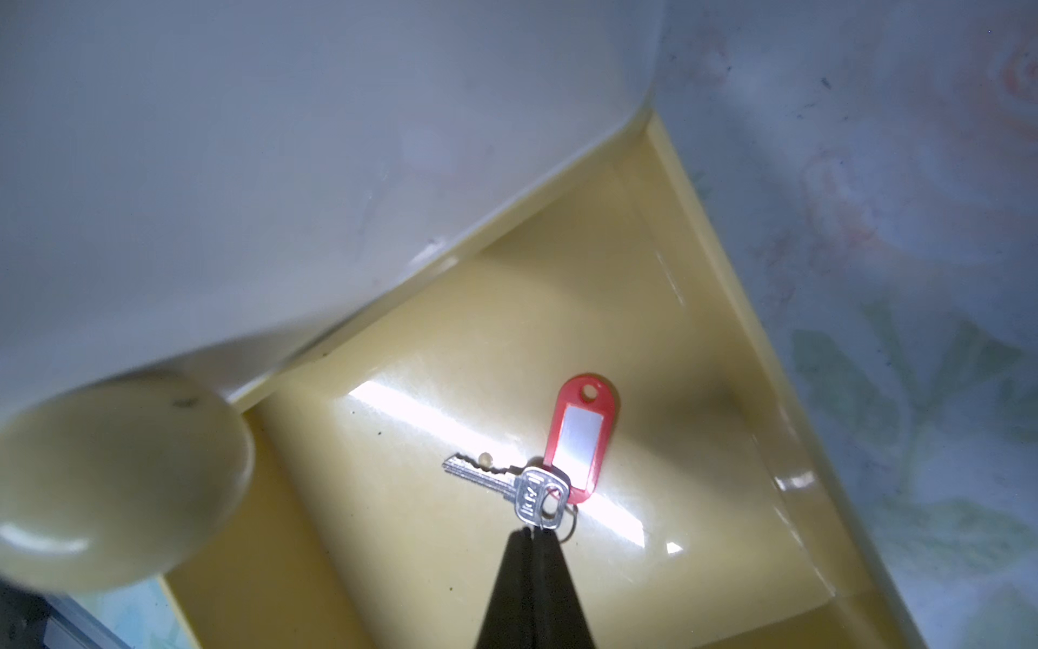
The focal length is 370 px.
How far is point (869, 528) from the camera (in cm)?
12.8
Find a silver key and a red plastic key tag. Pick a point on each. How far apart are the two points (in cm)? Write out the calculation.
Silver key: pixel (524, 488), depth ≈ 15.0 cm
Red plastic key tag: pixel (585, 404), depth ≈ 14.2 cm
Difference across the image ≈ 4.1 cm
Depth difference = 15.0 - 14.2 = 0.8 cm
Total distance = √(difference across the image² + depth difference²) = √(4.1² + 0.8²) = 4.2 cm
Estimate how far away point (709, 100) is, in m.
0.126
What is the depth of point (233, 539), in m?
0.138
